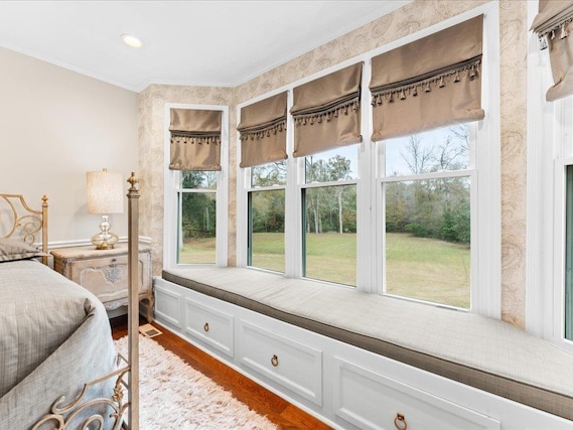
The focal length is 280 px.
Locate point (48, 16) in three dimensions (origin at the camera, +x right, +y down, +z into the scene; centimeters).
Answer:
(-179, -149, 203)

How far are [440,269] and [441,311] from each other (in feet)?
0.94

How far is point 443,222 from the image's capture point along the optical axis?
184cm

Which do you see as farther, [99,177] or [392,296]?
[99,177]

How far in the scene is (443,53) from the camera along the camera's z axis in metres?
1.74

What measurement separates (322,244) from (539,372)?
154cm

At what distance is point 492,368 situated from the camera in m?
1.12

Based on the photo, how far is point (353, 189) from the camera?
223cm

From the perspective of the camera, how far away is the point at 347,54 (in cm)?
220

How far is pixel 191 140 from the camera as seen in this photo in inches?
118

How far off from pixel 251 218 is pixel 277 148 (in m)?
0.81

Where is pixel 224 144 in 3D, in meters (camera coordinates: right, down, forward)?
(-0.70, -0.79, 3.06)

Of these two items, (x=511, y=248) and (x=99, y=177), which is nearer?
(x=511, y=248)

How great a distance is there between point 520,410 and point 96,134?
3.78m

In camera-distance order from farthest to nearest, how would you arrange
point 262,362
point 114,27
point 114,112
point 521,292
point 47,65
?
point 114,112, point 47,65, point 114,27, point 262,362, point 521,292

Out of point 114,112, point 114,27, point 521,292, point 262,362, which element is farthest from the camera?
point 114,112

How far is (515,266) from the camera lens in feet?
5.09

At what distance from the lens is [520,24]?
1.53m

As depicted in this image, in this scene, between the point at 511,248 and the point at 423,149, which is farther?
the point at 423,149

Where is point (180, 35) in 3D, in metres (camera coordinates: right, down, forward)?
(-0.88, -1.49, 2.27)

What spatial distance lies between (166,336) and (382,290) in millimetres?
1960

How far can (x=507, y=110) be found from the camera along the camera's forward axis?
5.17ft

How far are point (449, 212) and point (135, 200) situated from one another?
1836mm
